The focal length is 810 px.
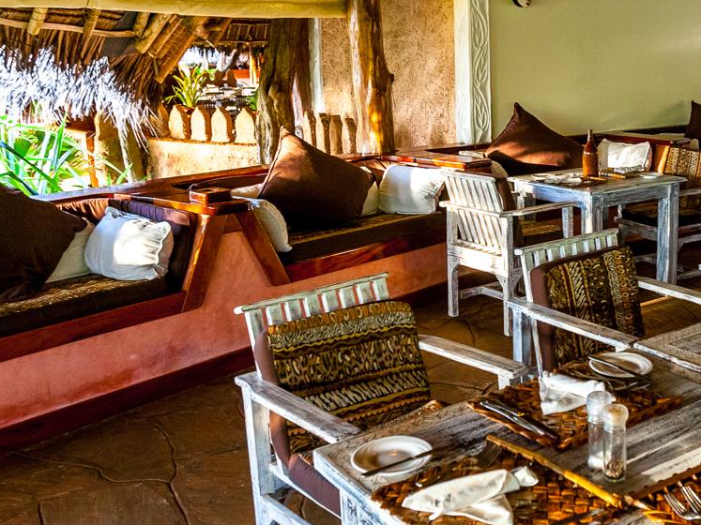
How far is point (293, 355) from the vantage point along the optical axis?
2.28m

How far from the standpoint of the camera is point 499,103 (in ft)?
19.4

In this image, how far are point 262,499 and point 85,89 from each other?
5895 millimetres

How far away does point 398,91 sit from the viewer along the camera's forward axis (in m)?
6.71

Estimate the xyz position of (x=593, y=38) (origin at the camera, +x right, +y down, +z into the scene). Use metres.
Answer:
(1.95, -1.80, 6.15)

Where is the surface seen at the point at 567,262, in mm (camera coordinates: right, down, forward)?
(722, -3, 2588)

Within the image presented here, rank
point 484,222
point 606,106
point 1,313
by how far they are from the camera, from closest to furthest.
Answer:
point 1,313 < point 484,222 < point 606,106

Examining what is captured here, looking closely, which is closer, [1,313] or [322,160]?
[1,313]

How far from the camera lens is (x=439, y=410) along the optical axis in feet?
6.24

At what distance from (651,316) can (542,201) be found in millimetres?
979

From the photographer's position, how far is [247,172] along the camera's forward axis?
5381 millimetres

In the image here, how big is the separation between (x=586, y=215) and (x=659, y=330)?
751mm

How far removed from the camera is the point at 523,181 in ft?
15.2

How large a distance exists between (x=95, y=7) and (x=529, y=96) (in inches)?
120

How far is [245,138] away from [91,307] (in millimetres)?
4768

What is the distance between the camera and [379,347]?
2.39 meters

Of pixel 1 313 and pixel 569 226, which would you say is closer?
pixel 1 313

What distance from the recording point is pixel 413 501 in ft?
4.81

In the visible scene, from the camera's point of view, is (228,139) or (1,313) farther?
(228,139)

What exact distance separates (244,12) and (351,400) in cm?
462

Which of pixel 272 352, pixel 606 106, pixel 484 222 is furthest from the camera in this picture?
pixel 606 106

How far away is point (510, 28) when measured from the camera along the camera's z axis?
19.1 ft

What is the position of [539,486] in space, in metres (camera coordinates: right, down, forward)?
(0.36, 0.41, 1.48)
